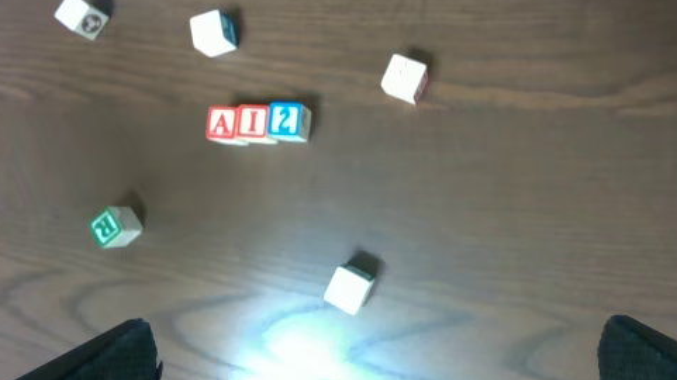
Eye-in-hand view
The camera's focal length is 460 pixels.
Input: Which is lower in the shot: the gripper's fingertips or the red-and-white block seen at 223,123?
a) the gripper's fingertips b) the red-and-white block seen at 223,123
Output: a
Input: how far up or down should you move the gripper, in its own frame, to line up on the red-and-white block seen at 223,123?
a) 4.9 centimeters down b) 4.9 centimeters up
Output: a
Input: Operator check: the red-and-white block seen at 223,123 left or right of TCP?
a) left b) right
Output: a
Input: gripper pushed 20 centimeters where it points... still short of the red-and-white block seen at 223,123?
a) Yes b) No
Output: a
